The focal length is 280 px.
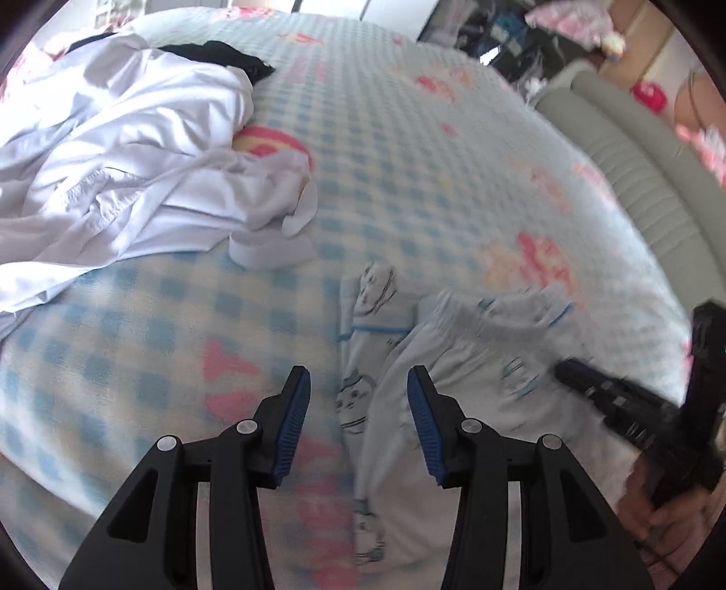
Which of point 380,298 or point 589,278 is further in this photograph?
point 589,278

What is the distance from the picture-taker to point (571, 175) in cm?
50.3

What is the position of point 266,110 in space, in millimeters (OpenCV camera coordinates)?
(-109, -228, 267)

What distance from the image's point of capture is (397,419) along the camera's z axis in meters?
0.132

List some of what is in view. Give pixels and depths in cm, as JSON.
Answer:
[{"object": "bed", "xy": [408, 159], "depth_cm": 29.6}]

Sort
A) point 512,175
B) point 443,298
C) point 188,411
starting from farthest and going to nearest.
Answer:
point 512,175 > point 443,298 > point 188,411

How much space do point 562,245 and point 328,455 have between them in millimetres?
440

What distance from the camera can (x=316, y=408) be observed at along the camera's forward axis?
135 mm

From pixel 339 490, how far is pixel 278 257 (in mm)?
140

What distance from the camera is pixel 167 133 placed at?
5.76 inches

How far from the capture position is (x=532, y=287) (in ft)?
0.869

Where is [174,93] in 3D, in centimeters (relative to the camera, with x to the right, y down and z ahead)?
(-15.7, -17.8, 15.2)

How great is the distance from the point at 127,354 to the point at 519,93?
5.826 feet

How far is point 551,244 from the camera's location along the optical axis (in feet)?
1.107

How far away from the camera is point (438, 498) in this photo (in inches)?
4.64

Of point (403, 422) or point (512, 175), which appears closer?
point (403, 422)

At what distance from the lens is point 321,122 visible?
0.926ft

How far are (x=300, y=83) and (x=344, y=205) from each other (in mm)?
279
